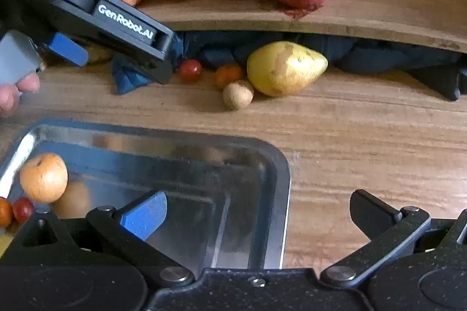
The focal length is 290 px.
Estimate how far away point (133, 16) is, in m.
0.134
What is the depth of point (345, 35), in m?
0.250
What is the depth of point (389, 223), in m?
0.089
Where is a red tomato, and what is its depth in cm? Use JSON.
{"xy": [23, 207], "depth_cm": 18.5}
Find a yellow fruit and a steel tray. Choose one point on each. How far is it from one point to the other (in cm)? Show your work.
Yellow fruit: at (281, 68), depth ≈ 24.2 cm
Steel tray: at (226, 186), depth ≈ 21.6 cm
Offset across the image ≈ 10.6 cm
Depth offset = 24.2 − 21.6 = 2.6 cm
Straight-line distance = √(offset across the image² + depth offset²) = √(10.6² + 2.6²) = 10.9 cm
